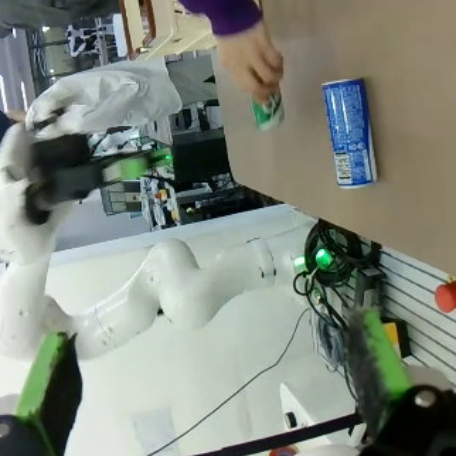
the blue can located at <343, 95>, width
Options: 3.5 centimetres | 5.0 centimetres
5.0 centimetres
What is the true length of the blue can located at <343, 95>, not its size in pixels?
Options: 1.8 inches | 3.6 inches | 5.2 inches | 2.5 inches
5.2 inches
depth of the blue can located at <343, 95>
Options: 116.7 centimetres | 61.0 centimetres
61.0 centimetres
